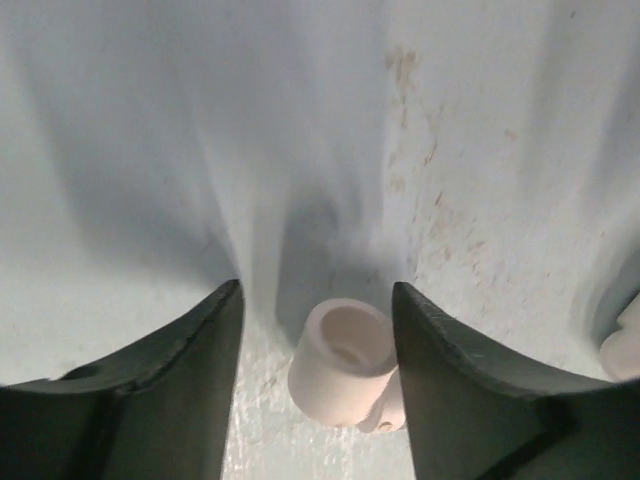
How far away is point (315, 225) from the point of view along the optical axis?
153 millimetres

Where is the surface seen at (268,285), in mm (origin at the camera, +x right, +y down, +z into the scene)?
(-19, 16, 156)

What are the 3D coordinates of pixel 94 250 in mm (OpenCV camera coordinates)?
(-69, 3, 131)

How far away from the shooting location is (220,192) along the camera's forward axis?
0.449 ft

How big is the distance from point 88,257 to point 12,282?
22mm

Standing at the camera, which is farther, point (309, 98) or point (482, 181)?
point (482, 181)

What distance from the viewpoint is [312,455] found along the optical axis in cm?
20.0

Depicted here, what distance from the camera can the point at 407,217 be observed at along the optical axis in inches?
6.48

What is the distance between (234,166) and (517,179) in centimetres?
11.5

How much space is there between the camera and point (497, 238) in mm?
185

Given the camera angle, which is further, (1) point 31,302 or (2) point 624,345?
(2) point 624,345

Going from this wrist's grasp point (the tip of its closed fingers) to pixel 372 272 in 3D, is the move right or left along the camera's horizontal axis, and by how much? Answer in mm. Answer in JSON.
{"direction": "right", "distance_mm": 23}

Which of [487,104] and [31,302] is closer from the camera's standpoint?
[31,302]

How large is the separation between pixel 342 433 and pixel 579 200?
5.99 inches

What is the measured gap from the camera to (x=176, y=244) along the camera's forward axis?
0.456 feet

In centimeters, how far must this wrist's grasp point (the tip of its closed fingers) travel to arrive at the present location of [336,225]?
2.5

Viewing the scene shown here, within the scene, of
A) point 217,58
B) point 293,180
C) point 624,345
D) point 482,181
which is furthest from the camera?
point 624,345

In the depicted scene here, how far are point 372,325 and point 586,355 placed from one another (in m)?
0.168

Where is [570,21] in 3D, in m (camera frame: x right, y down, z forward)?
(0.091, -0.079, 0.155)

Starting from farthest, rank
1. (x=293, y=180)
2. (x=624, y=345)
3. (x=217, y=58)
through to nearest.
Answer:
(x=624, y=345)
(x=293, y=180)
(x=217, y=58)

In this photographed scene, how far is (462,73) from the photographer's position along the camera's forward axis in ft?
0.487

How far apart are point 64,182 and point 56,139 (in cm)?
1.2

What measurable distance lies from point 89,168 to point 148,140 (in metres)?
0.018

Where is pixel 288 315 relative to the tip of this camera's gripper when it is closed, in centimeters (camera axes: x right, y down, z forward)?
(-1.0, 1.1, 1.5)

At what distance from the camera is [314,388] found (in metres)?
0.138

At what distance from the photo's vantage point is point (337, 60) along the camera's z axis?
0.133 m

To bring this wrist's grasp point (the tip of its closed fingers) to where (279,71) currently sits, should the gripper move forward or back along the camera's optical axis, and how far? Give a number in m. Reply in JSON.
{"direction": "back", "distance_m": 0.021}
